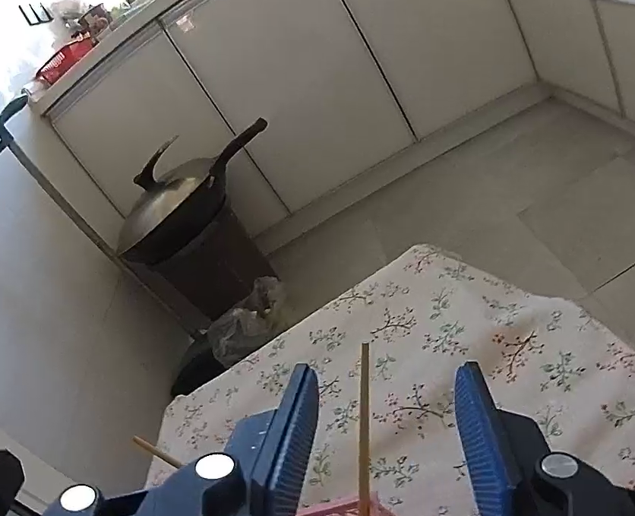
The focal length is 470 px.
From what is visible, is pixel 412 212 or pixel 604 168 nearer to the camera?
pixel 604 168

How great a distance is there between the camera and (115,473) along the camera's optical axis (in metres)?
0.74

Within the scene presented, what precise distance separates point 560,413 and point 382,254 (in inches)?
30.92

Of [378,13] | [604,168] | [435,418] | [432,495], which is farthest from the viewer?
[378,13]

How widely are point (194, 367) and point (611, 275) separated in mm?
882

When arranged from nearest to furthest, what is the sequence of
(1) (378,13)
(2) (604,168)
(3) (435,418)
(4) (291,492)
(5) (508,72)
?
1. (4) (291,492)
2. (3) (435,418)
3. (2) (604,168)
4. (1) (378,13)
5. (5) (508,72)

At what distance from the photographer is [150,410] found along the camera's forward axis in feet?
3.08

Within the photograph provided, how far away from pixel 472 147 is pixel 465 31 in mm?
332

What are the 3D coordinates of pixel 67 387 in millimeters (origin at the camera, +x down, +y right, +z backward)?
(230, -468, -751)

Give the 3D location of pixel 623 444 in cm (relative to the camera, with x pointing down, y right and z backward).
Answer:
(14.4, 22.8, -28.0)

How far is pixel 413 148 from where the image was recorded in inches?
49.30

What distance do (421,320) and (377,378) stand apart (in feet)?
0.27

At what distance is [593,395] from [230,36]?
105.6cm

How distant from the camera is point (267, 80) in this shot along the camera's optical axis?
109.9cm

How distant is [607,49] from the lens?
0.75m

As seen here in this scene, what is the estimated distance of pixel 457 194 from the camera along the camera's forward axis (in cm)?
111.1

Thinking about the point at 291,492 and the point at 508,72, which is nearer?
the point at 291,492

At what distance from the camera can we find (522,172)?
1034 mm

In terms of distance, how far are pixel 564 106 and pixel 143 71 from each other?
3.720ft

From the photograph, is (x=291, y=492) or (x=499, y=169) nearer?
(x=291, y=492)

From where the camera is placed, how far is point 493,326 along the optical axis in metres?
0.43

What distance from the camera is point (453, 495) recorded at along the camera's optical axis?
1.108ft

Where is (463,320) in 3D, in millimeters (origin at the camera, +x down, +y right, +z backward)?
(64, 148, -457)
